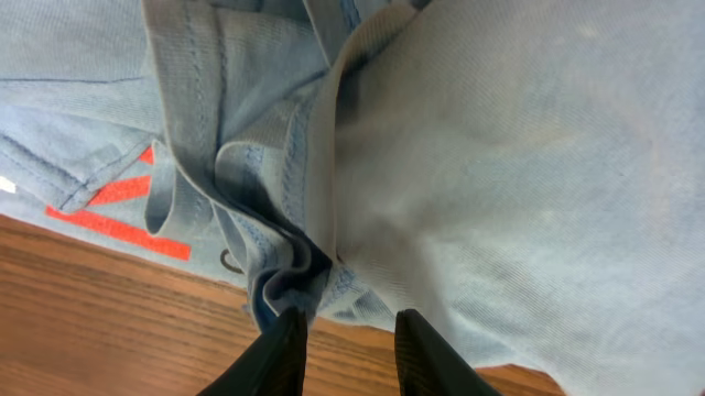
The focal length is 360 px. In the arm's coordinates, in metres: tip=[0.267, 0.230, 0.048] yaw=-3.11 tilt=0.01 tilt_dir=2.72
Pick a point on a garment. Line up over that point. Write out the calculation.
Garment: at (432, 160)
Going straight down, the gripper lands at: (348, 255)
Gap right in the picture ≈ 0.027 m
Gap up in the picture ≈ 0.033 m
Picture right, in the arm's axes = (cos(yaw), sin(yaw)) = (cos(-3.11), sin(-3.11)) = (-1.000, -0.032)
Picture up, in the arm's axes = (-sin(yaw), cos(yaw)) = (0.032, -1.000)
Move = gap right × picture right + gap up × picture up = 0.027 × (-1.000, -0.032) + 0.033 × (0.032, -1.000) = (-0.026, -0.034) m
Target = tip + move = (0.267, 0.230) + (-0.026, -0.034) = (0.241, 0.196) m
Distance to move = √((-0.026)² + (-0.034)²) = 0.043 m
Lined up already (within 0.02 m)? 0.043 ≥ 0.02, so no
